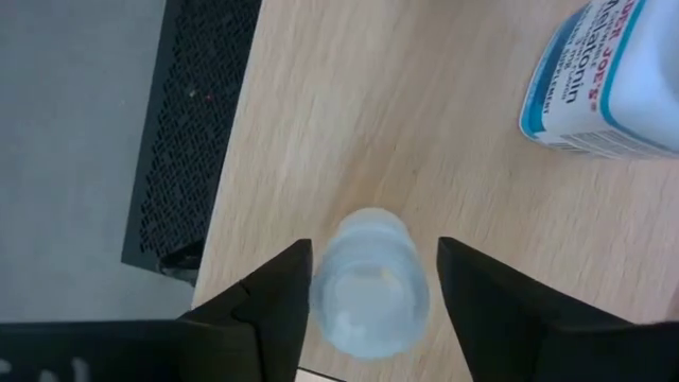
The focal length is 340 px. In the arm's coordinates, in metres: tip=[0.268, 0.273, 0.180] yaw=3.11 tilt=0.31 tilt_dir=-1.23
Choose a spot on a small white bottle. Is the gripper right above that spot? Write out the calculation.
Small white bottle: pixel (368, 298)
Where the gripper would land: (374, 254)
Gap right in the picture ≈ -0.001 m
Gap up in the picture ≈ -0.006 m
Picture right, in the arm's axes = (cos(yaw), sin(yaw)) = (cos(3.11), sin(3.11)) = (-1.000, 0.032)
Picture up, in the arm's axes = (-sin(yaw), cos(yaw)) = (-0.032, -1.000)
Move = gap right × picture right + gap up × picture up = -0.001 × (-1.000, 0.032) + (-0.006) × (-0.032, -1.000) = (0.001, 0.006) m
Goal = tip + move = (0.268, 0.273) + (0.001, 0.006) = (0.269, 0.279) m
Length of the move = √(0.001² + 0.006²) = 0.006 m
Lined up (within 0.02 m)? 0.006 < 0.02, so yes
